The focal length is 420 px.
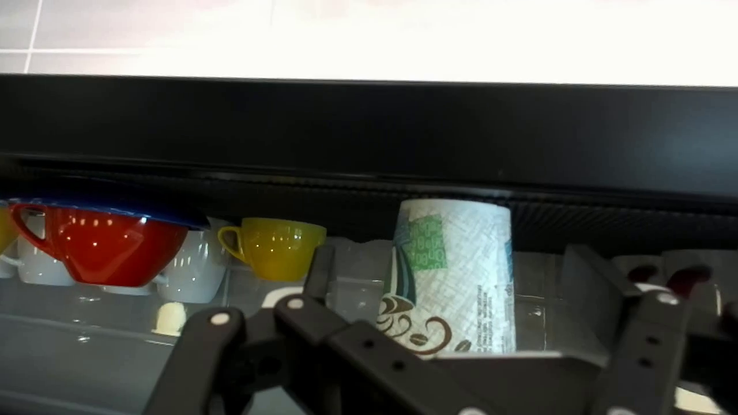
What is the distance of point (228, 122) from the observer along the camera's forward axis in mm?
219

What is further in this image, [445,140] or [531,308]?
[531,308]

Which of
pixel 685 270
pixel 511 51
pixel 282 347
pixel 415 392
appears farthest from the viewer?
pixel 511 51

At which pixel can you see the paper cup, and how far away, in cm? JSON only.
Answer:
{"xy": [452, 276], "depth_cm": 20.4}

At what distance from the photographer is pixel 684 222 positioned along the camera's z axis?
218mm

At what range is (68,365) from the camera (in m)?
0.598

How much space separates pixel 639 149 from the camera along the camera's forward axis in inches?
7.11

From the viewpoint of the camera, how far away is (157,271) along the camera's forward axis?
334mm

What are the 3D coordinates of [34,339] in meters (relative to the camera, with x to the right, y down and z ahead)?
(-0.490, 0.188, 0.615)

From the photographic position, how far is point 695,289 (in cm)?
30.2

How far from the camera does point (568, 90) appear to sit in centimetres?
18.9

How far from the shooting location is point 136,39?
0.649 meters

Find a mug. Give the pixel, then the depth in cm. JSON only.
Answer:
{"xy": [712, 262], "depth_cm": 30.5}

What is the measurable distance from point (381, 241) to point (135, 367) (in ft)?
1.247

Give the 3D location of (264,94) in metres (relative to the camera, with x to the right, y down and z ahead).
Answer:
(-0.056, -0.060, 0.218)

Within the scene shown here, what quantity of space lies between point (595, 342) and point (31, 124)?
1.768 feet

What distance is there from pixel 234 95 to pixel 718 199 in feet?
0.741

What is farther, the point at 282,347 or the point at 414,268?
the point at 414,268

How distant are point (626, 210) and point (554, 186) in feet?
0.148
